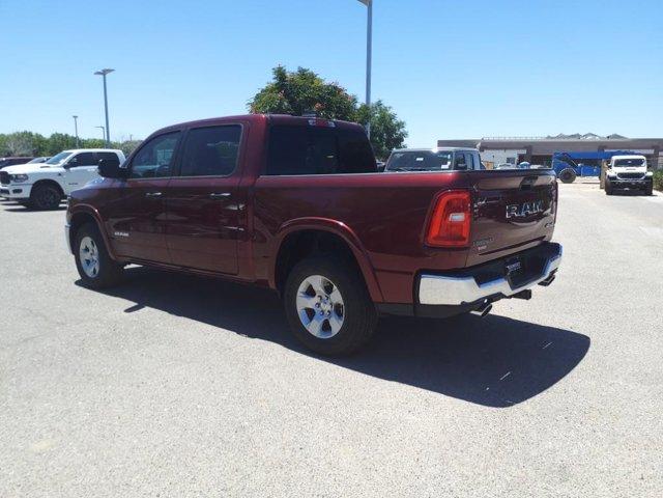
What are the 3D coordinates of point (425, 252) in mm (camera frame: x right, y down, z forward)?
(627, 24, 3574)

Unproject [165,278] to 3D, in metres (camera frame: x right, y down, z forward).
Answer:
(-2.22, 0.39, 7.15)

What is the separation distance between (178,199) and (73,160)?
1411 centimetres

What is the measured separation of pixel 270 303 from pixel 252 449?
3.05 metres

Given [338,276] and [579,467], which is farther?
[338,276]

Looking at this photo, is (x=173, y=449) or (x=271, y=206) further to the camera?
(x=271, y=206)

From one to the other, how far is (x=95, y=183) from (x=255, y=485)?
15.9 ft

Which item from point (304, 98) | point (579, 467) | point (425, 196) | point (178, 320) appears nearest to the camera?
point (579, 467)

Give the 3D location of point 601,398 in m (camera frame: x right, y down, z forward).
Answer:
(1.80, 1.00, 3.56)

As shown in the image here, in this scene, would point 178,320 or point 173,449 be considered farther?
point 178,320

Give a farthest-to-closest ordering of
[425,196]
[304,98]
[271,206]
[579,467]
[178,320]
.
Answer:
[304,98] > [178,320] > [271,206] > [425,196] > [579,467]

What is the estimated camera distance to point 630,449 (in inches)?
116

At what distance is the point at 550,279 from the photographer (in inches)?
182

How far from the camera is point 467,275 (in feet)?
11.7

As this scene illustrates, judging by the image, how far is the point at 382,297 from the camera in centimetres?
386

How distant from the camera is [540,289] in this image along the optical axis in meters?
6.59

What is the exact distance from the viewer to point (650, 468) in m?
2.76

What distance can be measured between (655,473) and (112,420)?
3.05 m

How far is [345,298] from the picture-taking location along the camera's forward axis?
4.04 m

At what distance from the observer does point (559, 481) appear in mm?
2672

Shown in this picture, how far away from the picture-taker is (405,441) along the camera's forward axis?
10.0 ft

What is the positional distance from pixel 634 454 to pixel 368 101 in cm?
1497

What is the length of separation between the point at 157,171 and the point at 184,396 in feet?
9.03
